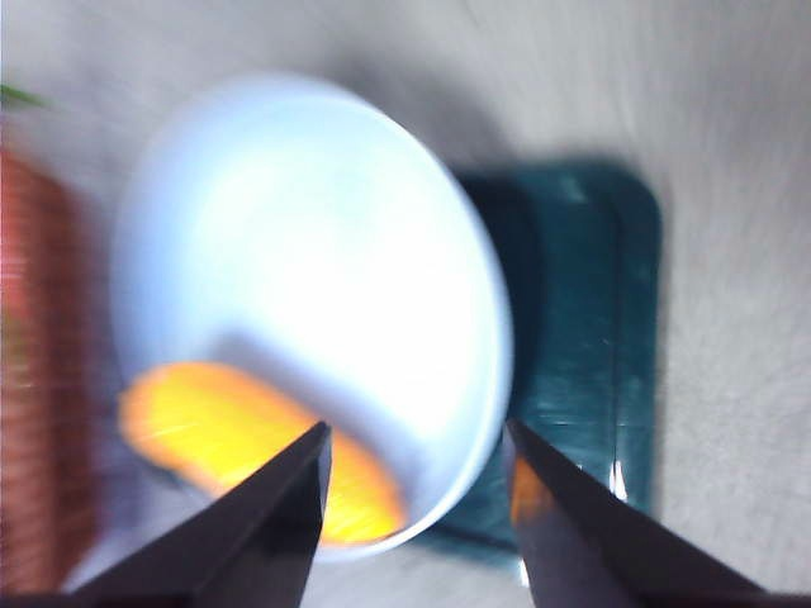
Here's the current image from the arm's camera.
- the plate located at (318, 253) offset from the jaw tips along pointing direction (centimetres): 16.3
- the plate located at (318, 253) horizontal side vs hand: left
